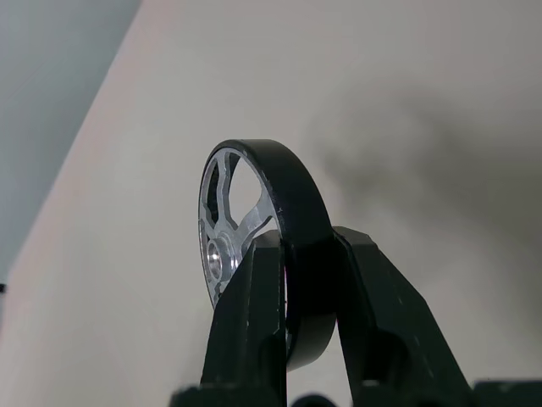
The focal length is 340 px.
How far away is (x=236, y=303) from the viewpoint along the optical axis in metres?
0.07

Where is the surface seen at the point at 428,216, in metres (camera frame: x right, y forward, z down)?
(0.071, 0.151, 0.003)

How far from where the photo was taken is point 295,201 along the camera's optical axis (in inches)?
3.44

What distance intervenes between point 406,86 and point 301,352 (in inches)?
6.04

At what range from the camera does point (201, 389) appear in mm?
53

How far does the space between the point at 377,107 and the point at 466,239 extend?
0.291 feet

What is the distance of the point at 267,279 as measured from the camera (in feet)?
0.23

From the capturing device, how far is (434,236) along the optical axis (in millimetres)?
146

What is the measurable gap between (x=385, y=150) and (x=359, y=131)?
2.2 cm

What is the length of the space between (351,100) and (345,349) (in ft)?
0.53

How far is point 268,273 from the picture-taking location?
0.233ft

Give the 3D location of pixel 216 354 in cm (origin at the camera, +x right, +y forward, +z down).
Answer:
(-1.0, 6.0, 2.6)

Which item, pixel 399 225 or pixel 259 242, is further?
pixel 399 225

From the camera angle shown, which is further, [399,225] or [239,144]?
[399,225]

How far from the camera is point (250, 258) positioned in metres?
0.08

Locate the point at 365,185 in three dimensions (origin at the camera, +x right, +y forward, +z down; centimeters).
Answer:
(5.1, 18.0, -1.3)

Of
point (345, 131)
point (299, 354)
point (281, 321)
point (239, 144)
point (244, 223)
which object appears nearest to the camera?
point (281, 321)

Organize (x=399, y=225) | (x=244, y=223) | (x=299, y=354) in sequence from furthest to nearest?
1. (x=399, y=225)
2. (x=244, y=223)
3. (x=299, y=354)

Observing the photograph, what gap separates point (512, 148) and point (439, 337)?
11.3 cm

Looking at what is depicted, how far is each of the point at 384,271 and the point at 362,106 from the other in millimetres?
146

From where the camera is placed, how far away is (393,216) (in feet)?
0.54

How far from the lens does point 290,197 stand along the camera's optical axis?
0.288ft

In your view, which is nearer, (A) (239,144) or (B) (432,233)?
(A) (239,144)
